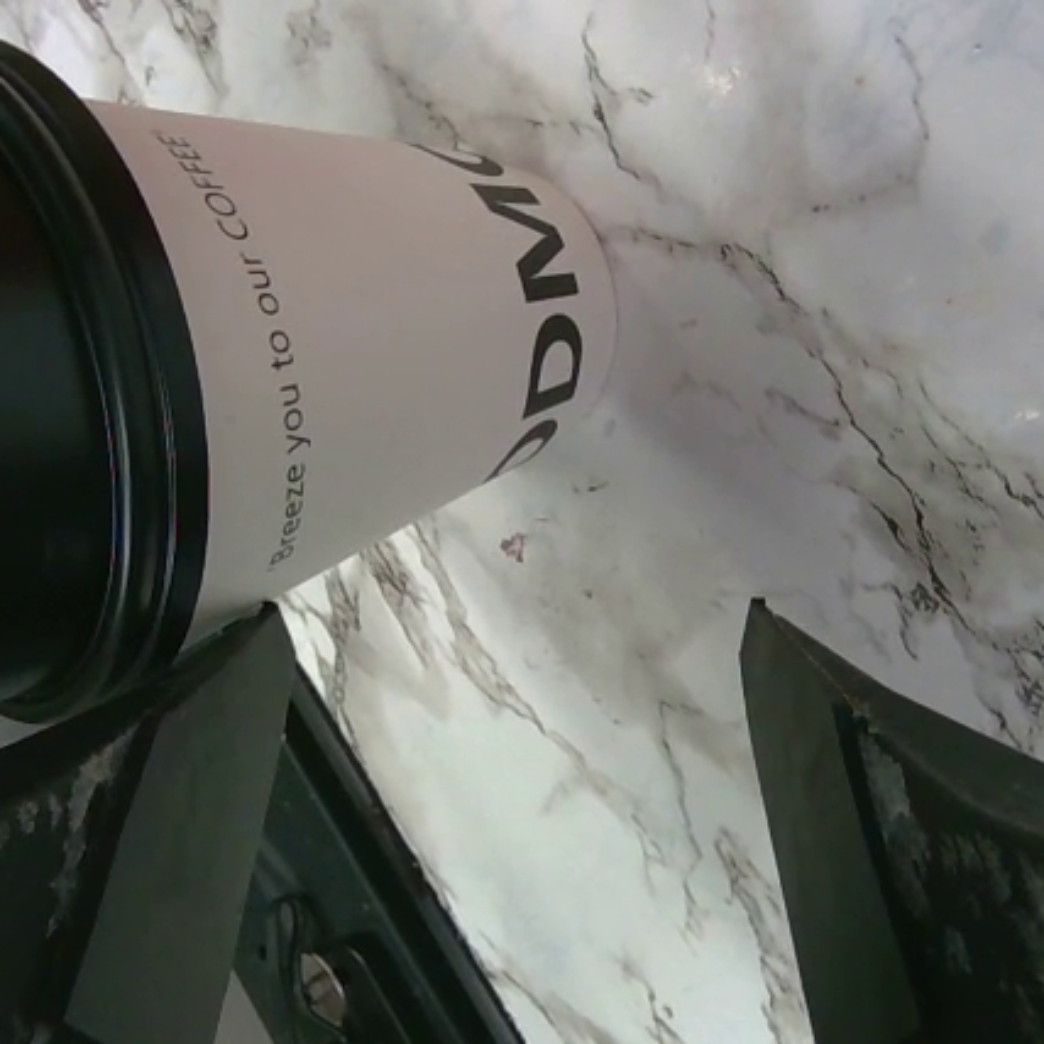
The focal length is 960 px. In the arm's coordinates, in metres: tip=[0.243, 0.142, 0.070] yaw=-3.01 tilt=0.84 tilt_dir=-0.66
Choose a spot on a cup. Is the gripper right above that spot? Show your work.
Cup: pixel (350, 341)
Where the gripper would land: (706, 535)
Offset right in the picture ≈ -0.012 m
Offset up in the picture ≈ 0.047 m
Picture right, in the arm's axes = (cos(yaw), sin(yaw)) = (cos(-3.01), sin(-3.01)) = (-0.991, -0.131)
Picture up, in the arm's axes = (-sin(yaw), cos(yaw)) = (0.131, -0.991)
Move = offset right × picture right + offset up × picture up = -0.012 × (-0.991, -0.131) + 0.047 × (0.131, -0.991) = (0.018, -0.045) m
Target = tip + move = (0.243, 0.142) + (0.018, -0.045) = (0.261, 0.097) m
Distance to move = √(0.018² + (-0.045)²) = 0.048 m
Lined up (within 0.02 m)? 0.048 ≥ 0.02, so no
